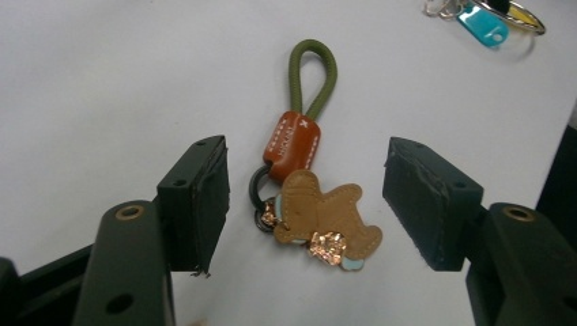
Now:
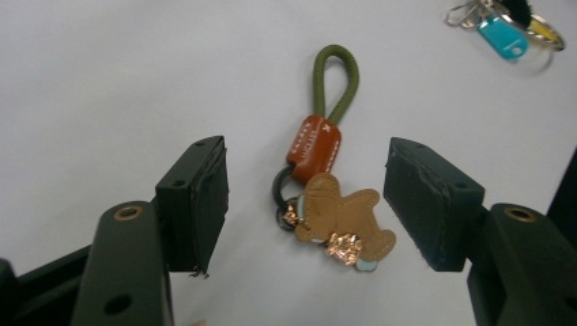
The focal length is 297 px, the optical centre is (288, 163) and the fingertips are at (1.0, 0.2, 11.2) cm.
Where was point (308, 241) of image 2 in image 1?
[288, 242]
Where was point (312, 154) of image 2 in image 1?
[290, 151]
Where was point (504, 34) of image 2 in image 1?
[484, 22]
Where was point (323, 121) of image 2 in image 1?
[300, 117]
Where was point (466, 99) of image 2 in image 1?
[449, 89]
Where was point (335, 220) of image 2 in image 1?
[316, 219]
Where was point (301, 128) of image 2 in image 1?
[277, 125]
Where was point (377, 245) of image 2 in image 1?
[363, 242]
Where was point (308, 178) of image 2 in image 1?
[285, 176]
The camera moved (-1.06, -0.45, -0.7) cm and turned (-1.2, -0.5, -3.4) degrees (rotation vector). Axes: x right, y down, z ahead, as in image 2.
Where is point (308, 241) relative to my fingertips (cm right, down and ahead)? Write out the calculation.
Same point in image 1: (288, 242)
Lens distortion: small
With the camera's turn undone = (288, 242) rotated by (1.2, 0.5, 3.4) degrees = (286, 235)
Shift in x = 286 - 308 = -22 px
Pixels from centre = 286 - 288 = -2 px
Depth = (focal length * move right - pixels from centre * move ahead) / shift = (297 * (-1.06) - (-2) * (-0.7)) / (-22) = (-314.82 - 1.4) / (-22) = -316.22 / (-22) = 14.4 cm
Right of the camera = (x - centre x) * depth / focal length = (308 - 288) * 14.4 / 297 = 1.0 cm
Down from the camera = (y - centre y) * depth / focal length = (241 - 163) * 14.4 / 297 = 3.8 cm
Offset = (right, down, depth) - fingertips = (1.0, 3.8, 14.4) - (1.0, 0.2, 11.2) = (0.0, 3.6, 3.2) cm
Is that point where the fingertips would close? no
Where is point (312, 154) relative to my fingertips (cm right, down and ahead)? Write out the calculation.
Same point in image 1: (290, 151)
Lens distortion: small
With the camera's turn undone = (290, 151) rotated by (1.2, 0.5, 3.4) degrees = (293, 145)
Shift in x = 293 - 312 = -19 px
Pixels from centre = 293 - 288 = 5 px
Depth = (focal length * move right - pixels from centre * move ahead) / shift = (297 * (-1.06) - 5 * (-0.7)) / (-19) = (-314.82 - (-3.5)) / (-19) = -311.32 / (-19) = 16.4 cm
Right of the camera = (x - centre x) * depth / focal length = (312 - 288) * 16.4 / 297 = 1.3 cm
Down from the camera = (y - centre y) * depth / focal length = (154 - 163) * 16.4 / 297 = -0.5 cm
Offset = (right, down, depth) - fingertips = (1.3, -0.5, 16.4) - (1.0, 0.2, 11.2) = (0.3, -0.7, 5.2) cm
Is that point where the fingertips would close? no
